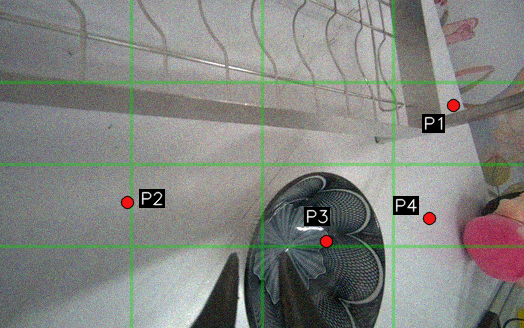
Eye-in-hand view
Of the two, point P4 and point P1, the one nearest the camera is point P4.
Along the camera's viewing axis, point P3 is 16 cm out.
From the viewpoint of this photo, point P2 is 13 cm away.
